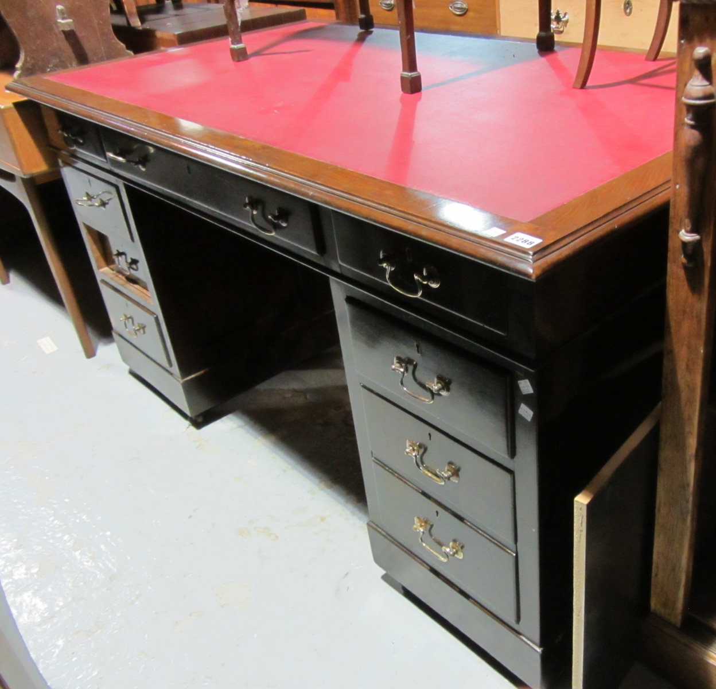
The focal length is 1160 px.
Prompt: Tell me the actual length of the table leg at (54, 260).
Response: 0.61 meters

Prompt: Quick check: the table leg at (54, 260) wider than 0.08 meters? Yes or no?
Response: No

Prompt: Work out how long the brass drawer handle at (417, 277) is.
Response: 0.11 meters

